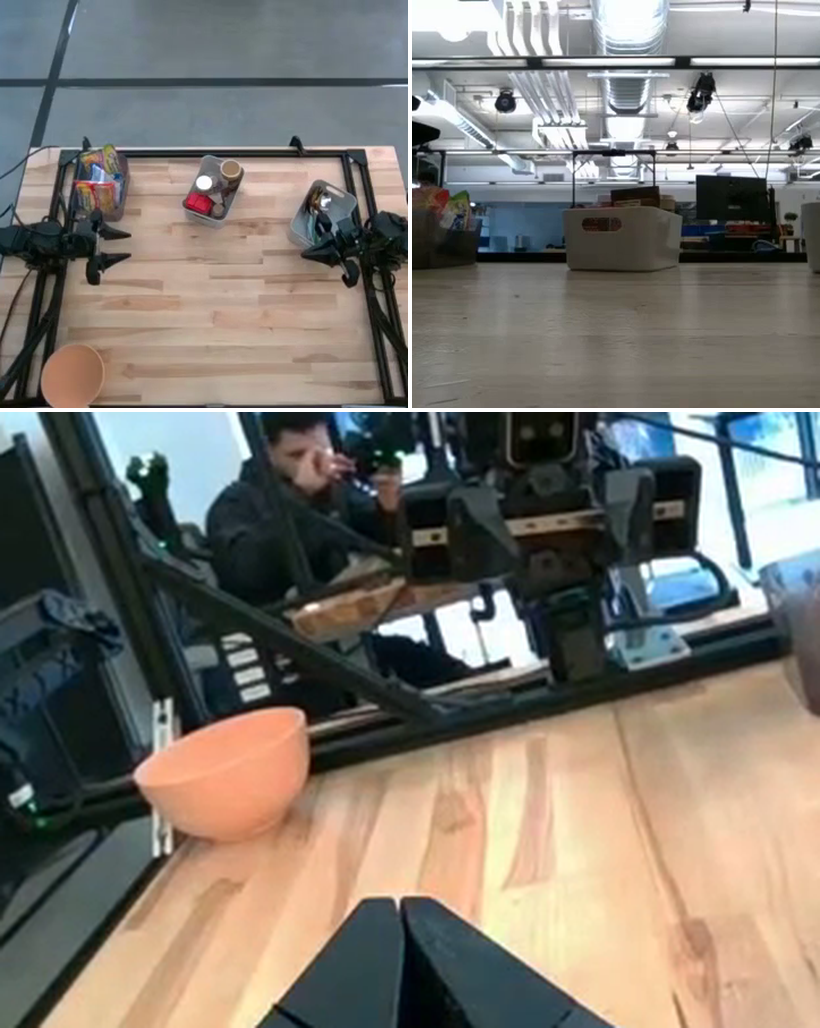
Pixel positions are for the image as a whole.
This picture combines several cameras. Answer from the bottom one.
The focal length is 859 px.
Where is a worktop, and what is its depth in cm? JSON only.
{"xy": [681, 899], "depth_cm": 42.4}
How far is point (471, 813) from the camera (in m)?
0.607
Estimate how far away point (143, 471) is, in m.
1.866
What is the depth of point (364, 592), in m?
1.807
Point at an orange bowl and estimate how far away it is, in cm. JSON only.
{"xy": [227, 771], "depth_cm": 62.4}
